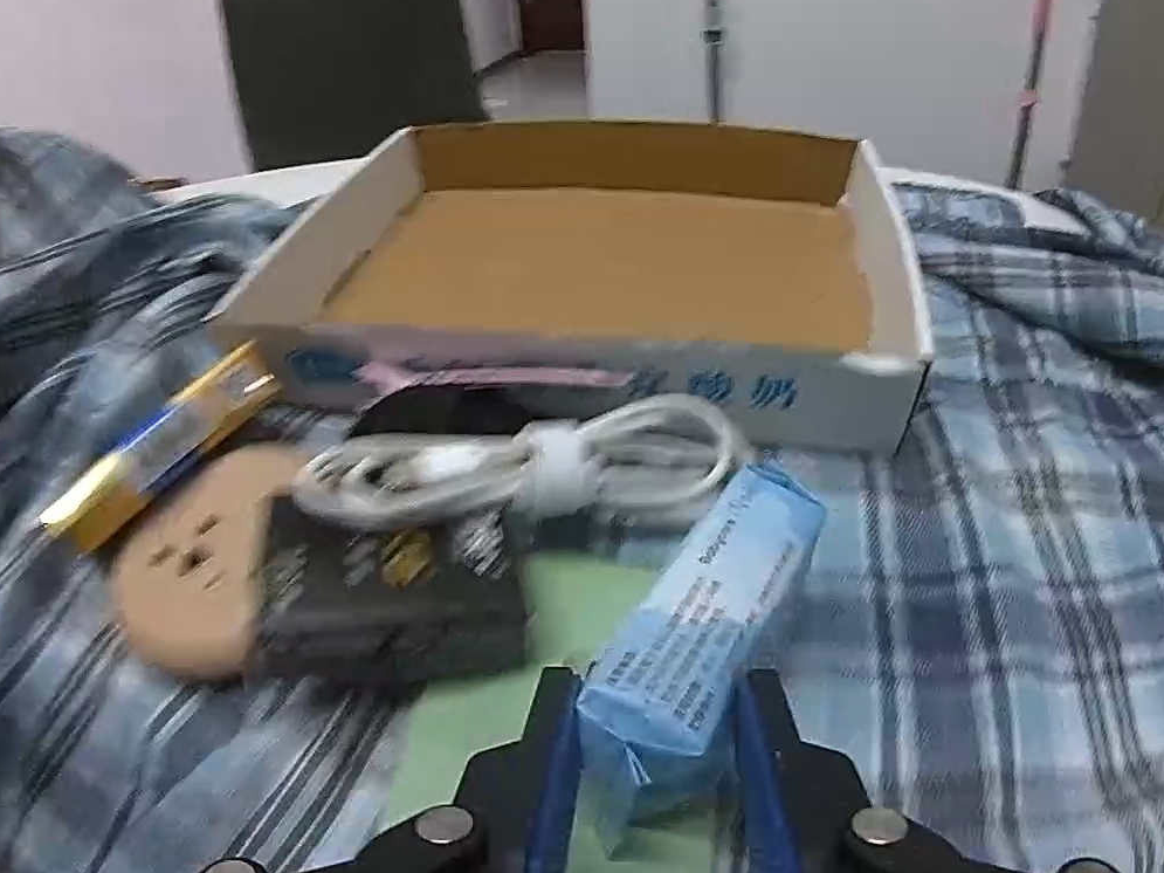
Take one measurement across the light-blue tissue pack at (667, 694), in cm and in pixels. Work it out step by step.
Physical span ≈ 8.9 cm
Edge pixels: (607, 853), (757, 463)
Span in the image = sqrt((757 - 607)^2 + (853 - 463)^2) = 418 px
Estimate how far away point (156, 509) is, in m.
0.187
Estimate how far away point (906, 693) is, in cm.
16.6
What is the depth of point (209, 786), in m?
0.142
